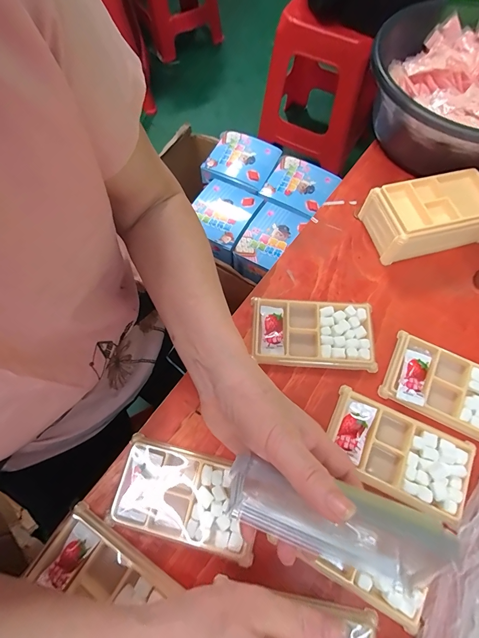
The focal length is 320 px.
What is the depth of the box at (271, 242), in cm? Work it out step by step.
Edges: (290, 210), (239, 273)
Physical size ≈ 19.0 cm
Size in the image = √((290 - 239)² + (273 - 210)²) = 81 px
Depth = focal length · physical size / size in the image = 320 · 19.0 / 81 = 75.1 cm
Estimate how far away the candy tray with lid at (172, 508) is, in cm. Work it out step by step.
Edges: (112, 501), (252, 544)
Physical size ≈ 13.8 cm
Size in the image = √((252 - 112)² + (544 - 501)²) = 146 px
Depth = focal length · physical size / size in the image = 320 · 13.8 / 146 = 30.2 cm
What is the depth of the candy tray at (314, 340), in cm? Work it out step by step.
Edges: (252, 332), (373, 338)
Physical size ≈ 13.5 cm
Size in the image = √((373 - 252)² + (338 - 332)²) = 121 px
Depth = focal length · physical size / size in the image = 320 · 13.5 / 121 = 35.7 cm
